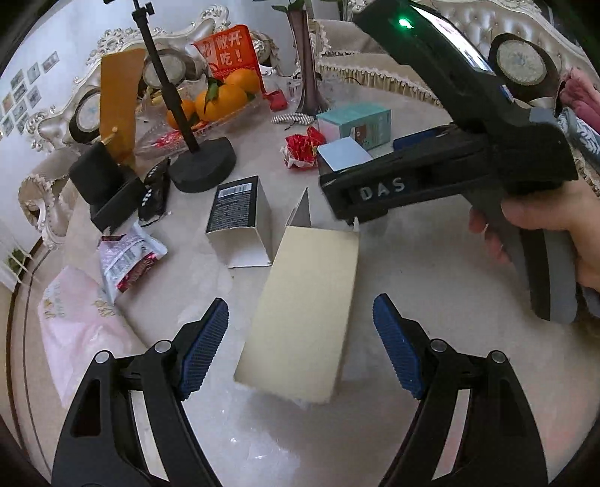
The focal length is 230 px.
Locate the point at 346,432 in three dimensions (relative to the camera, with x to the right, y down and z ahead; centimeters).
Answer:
(2.8, 11.2, 10.1)

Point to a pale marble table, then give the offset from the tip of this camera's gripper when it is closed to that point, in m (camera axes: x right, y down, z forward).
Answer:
(431, 262), offset (0.104, -0.020, 0.029)

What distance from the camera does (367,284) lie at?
160 mm

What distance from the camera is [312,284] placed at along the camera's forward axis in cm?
11.5

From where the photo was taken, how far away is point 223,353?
0.473 ft

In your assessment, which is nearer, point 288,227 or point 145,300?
point 288,227

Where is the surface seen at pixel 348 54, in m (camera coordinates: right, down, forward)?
(0.279, -1.072, 0.956)

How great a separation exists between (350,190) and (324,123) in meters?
0.179

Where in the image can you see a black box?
(240, 210)

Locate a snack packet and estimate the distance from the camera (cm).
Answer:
(128, 259), 17.8 cm

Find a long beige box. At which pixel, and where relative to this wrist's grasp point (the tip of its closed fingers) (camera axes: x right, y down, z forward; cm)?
[304,315], offset (0.2, -0.1, -2.5)

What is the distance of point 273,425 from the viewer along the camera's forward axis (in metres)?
0.109

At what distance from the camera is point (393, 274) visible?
161 millimetres

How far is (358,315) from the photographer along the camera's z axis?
147 mm

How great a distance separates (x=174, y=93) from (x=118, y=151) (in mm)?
181

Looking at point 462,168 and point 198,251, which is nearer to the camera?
point 462,168

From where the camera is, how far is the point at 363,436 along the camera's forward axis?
9.7cm

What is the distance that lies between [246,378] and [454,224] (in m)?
0.203

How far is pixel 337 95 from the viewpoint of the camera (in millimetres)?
398

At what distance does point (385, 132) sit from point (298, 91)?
0.795 ft

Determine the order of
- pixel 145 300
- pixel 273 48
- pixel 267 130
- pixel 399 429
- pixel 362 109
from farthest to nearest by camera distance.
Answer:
1. pixel 273 48
2. pixel 267 130
3. pixel 362 109
4. pixel 145 300
5. pixel 399 429

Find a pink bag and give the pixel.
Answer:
(75, 326)
